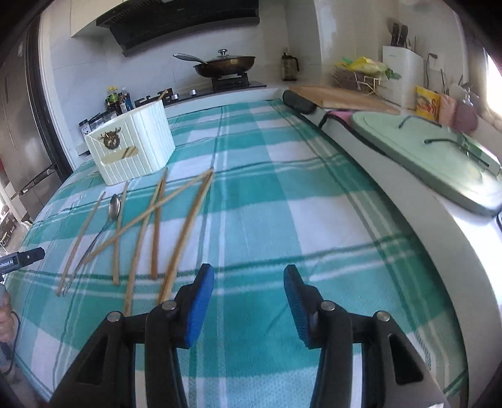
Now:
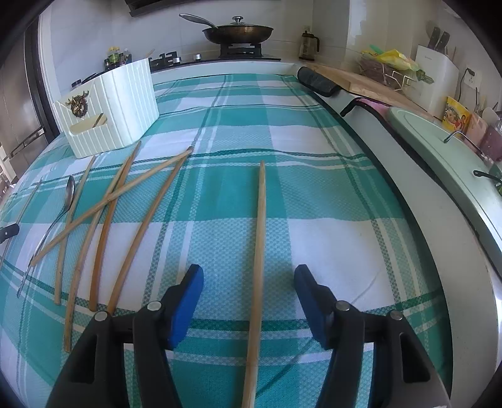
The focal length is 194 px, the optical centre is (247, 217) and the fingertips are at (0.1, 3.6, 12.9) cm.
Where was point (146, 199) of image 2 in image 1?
[186, 203]
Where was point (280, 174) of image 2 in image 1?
[279, 177]
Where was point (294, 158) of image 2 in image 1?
[288, 164]
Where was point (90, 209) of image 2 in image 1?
[138, 216]
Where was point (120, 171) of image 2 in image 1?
[157, 188]
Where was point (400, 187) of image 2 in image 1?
[367, 170]
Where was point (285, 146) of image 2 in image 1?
[280, 158]
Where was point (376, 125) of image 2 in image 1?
[343, 130]
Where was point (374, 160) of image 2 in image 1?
[347, 156]
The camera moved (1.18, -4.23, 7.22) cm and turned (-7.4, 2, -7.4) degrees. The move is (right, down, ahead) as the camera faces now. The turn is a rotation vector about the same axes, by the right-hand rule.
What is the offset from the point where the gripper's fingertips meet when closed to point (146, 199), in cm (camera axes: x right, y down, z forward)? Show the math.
Same point in image 1: (186, 203)
Lens distortion: too large to triangulate
Estimated depth ≈ 16.5 cm
Right of the camera ≈ -9.6 cm
Down from the camera ≈ -1.7 cm
Offset = (right, down, depth) − fingertips = (-9.6, -1.7, 16.5) − (0.1, 3.6, 12.9) = (-9.7, -5.3, 3.6) cm
Between the fingers? no
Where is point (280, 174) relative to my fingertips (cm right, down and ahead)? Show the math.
Same point in image 1: (279, 177)
Lens distortion: too large to triangulate
Estimated depth ≈ 18.1 cm
Right of the camera = (x − centre x) × depth ÷ focal length = (280 − 247) × 18.1 ÷ 194 = 3.1 cm
Down from the camera = (y − centre y) × depth ÷ focal length = (174 − 217) × 18.1 ÷ 194 = -4.0 cm
Offset = (right, down, depth) − fingertips = (3.1, -4.0, 18.1) − (0.1, 3.6, 12.9) = (3.0, -7.6, 5.2) cm
Between the fingers? no
